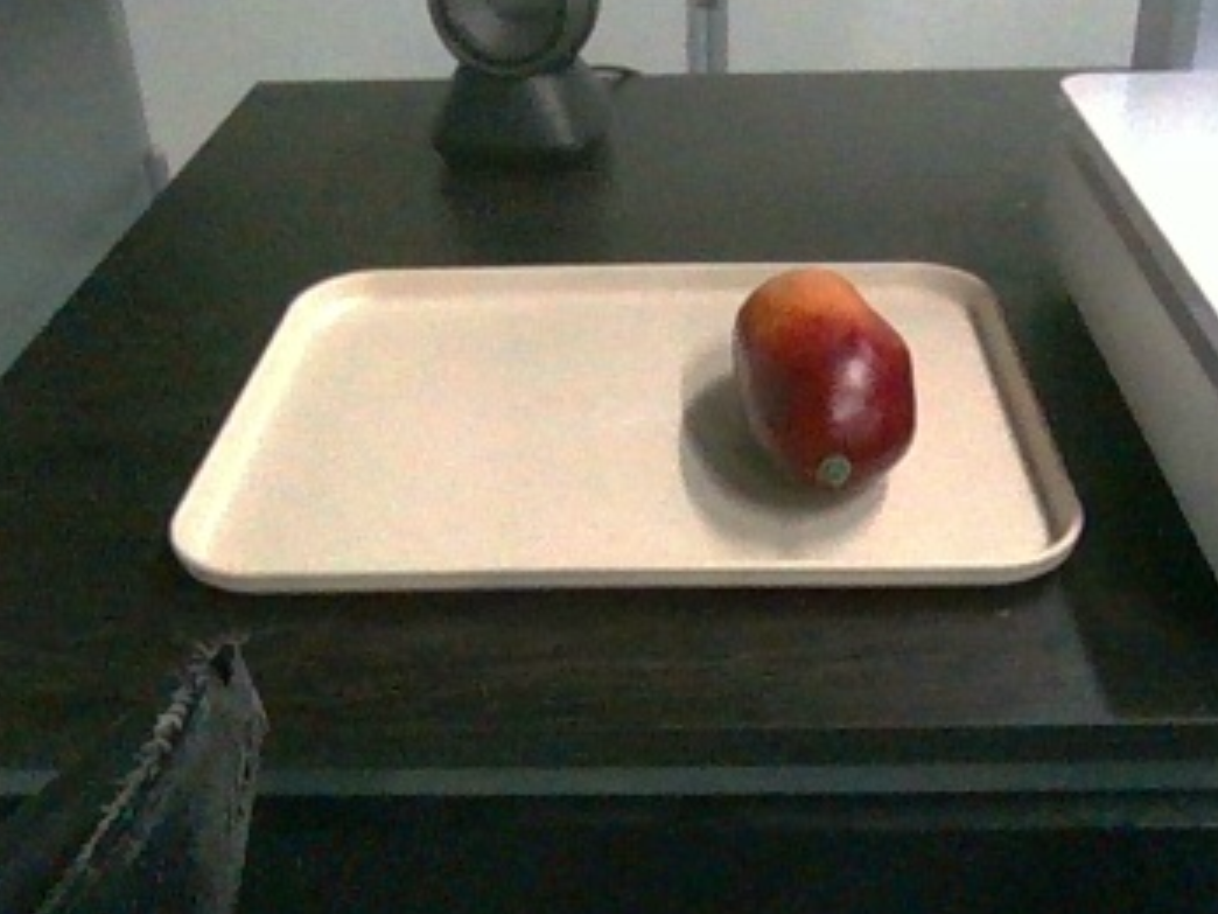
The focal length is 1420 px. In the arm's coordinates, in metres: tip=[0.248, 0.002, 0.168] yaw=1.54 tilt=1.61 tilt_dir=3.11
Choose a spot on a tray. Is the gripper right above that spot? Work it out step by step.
Tray: pixel (439, 428)
Going straight down, the gripper lands: below the image
Gap right in the image ≈ -0.109 m
Gap up in the image ≈ 0.385 m
Image right, in the arm's axes = (cos(yaw), sin(yaw)) = (cos(1.54), sin(1.54)) = (0.031, 1.000)
Image up, in the arm's axes = (-sin(yaw), cos(yaw)) = (-1.000, 0.031)
Move = gap right * image right + gap up * image up = -0.109 * (0.031, 1.000) + 0.385 * (-1.000, 0.031) = (-0.388, -0.097) m
Goal = tip + move = (0.248, 0.002) + (-0.388, -0.097) = (-0.140, -0.095) m
Length of the move = sqrt((-0.388)^2 + (-0.097)^2) = 0.400 m
Lined up (within 0.02 m)? 0.400 >= 0.02, so no
